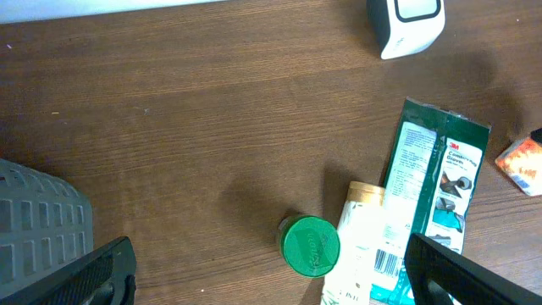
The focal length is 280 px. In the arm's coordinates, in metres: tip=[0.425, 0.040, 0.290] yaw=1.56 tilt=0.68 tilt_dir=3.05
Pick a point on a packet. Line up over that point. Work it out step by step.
Packet: at (441, 140)
Spot straight below the gripper: (255, 223)
Offset right in the image: about 0.284 m
Offset up in the image: about 0.127 m
Image right, in the arm's axes = (cos(yaw), sin(yaw)) = (cos(1.56), sin(1.56)) = (0.011, 1.000)
Image up, in the arm's axes = (-sin(yaw), cos(yaw)) = (-1.000, 0.011)
Move = offset right * image right + offset up * image up = 0.284 * (0.011, 1.000) + 0.127 * (-1.000, 0.011) = (-0.124, 0.285) m
Goal = tip + move = (0.425, 0.040) + (-0.124, 0.285) = (0.301, 0.325) m
Distance to move = sqrt((-0.124)^2 + 0.285^2) = 0.311 m
Lined up before the move (within 0.02 m)? 0.311 >= 0.02, so no
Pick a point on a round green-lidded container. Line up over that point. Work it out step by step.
Round green-lidded container: at (307, 237)
Spot straight below the gripper: (255, 223)
Offset right in the image: about 0.058 m
Offset up in the image: about -0.012 m
Image right, in the arm's axes = (cos(yaw), sin(yaw)) = (cos(1.56), sin(1.56)) = (0.011, 1.000)
Image up, in the arm's axes = (-sin(yaw), cos(yaw)) = (-1.000, 0.011)
Move = offset right * image right + offset up * image up = 0.058 * (0.011, 1.000) + (-0.012) * (-1.000, 0.011) = (0.013, 0.058) m
Goal = tip + move = (0.425, 0.040) + (0.013, 0.058) = (0.438, 0.098) m
Distance to move = sqrt(0.013^2 + 0.058^2) = 0.059 m
Lined up before the move (within 0.02 m)? 0.059 >= 0.02, so no
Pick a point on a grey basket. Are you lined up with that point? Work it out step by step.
Grey basket: at (46, 210)
Spot straight below the gripper: (255, 223)
Offset right in the image: about -0.201 m
Offset up in the image: about 0.012 m
Image right, in the arm's axes = (cos(yaw), sin(yaw)) = (cos(1.56), sin(1.56)) = (0.011, 1.000)
Image up, in the arm's axes = (-sin(yaw), cos(yaw)) = (-1.000, 0.011)
Move = offset right * image right + offset up * image up = -0.201 * (0.011, 1.000) + 0.012 * (-1.000, 0.011) = (-0.014, -0.201) m
Goal = tip + move = (0.425, 0.040) + (-0.014, -0.201) = (0.411, -0.161) m
Distance to move = sqrt((-0.014)^2 + (-0.201)^2) = 0.201 m
Lined up (within 0.02 m)? 0.201 >= 0.02, so no
